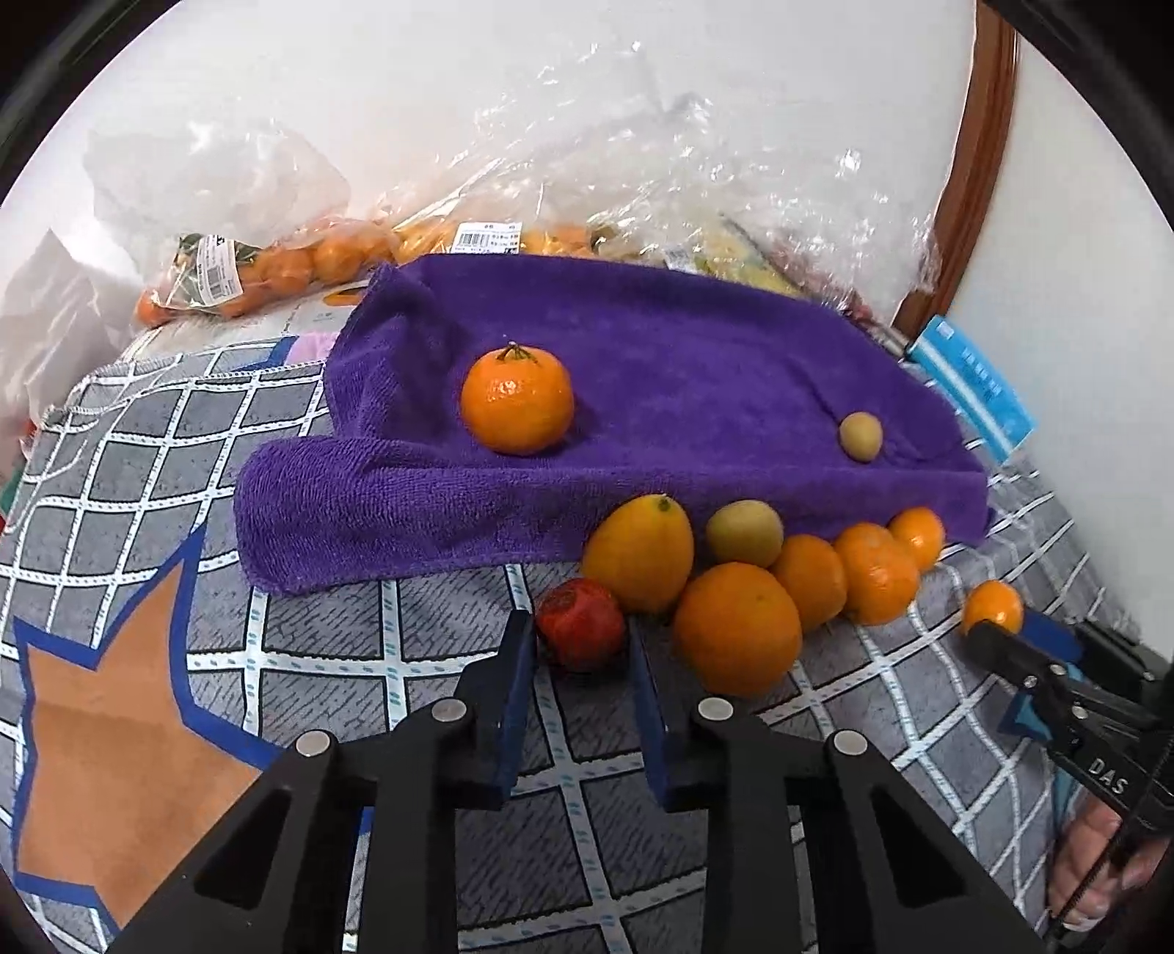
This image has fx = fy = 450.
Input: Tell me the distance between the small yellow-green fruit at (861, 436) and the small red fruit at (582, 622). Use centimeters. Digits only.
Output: 19.4
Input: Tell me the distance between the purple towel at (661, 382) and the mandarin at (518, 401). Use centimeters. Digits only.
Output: 10.6
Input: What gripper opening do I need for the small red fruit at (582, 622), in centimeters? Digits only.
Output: 2.2
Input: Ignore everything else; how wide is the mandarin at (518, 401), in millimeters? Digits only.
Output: 43
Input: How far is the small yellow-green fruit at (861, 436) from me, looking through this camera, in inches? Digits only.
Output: 8.3
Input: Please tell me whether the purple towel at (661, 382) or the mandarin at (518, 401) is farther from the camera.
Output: purple towel
